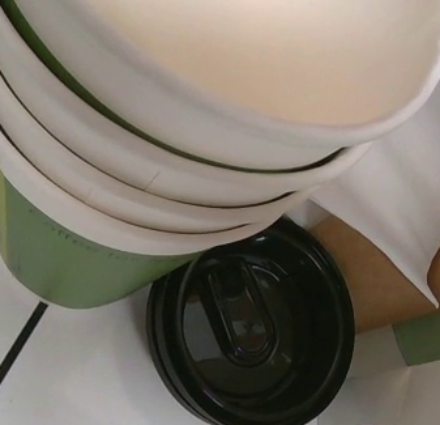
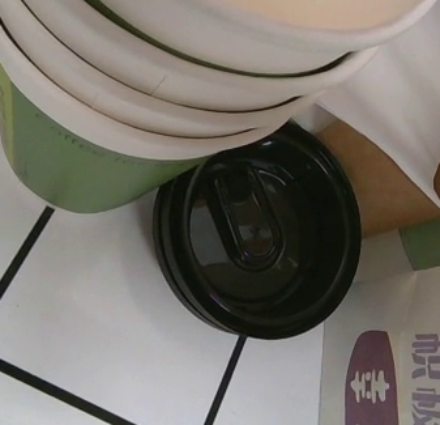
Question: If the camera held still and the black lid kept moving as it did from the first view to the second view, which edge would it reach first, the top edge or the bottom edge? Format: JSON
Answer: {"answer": "the top edge"}

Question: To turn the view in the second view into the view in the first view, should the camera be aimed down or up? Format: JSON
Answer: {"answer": "up"}

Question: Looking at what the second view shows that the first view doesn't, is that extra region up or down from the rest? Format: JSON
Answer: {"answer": "down"}

